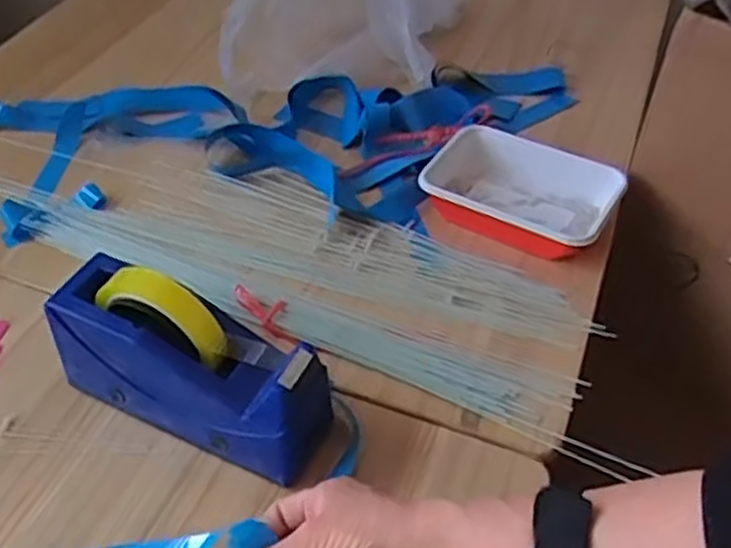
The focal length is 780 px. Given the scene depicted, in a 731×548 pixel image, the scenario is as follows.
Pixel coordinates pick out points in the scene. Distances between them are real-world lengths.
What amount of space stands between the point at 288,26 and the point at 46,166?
31.9 cm

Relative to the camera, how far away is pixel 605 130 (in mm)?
1473

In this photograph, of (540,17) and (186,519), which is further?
(540,17)

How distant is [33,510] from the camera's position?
0.55 m

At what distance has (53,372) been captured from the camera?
60.8cm

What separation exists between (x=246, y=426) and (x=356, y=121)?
421 mm

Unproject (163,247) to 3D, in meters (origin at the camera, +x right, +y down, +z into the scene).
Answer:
(-0.189, -0.025, 0.720)

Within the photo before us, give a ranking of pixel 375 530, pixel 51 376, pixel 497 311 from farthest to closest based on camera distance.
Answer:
pixel 497 311, pixel 51 376, pixel 375 530

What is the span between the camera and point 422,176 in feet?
2.46

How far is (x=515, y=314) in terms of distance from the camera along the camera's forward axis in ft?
2.20

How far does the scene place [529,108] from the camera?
91.8cm

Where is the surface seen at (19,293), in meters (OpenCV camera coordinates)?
(-0.307, 0.017, 0.677)

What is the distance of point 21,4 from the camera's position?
1.56 meters

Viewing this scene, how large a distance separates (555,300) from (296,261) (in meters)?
0.23

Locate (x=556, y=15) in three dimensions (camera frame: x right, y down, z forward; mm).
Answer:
(292, -397, 1220)

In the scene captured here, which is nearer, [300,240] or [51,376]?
[51,376]

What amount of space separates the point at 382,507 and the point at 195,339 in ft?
0.62

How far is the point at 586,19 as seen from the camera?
122.3 cm

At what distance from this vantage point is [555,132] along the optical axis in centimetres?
152.0

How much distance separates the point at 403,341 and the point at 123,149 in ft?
1.28

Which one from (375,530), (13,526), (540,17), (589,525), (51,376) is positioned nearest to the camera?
(589,525)

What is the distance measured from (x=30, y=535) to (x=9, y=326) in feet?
0.64

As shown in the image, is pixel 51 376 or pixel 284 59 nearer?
pixel 51 376
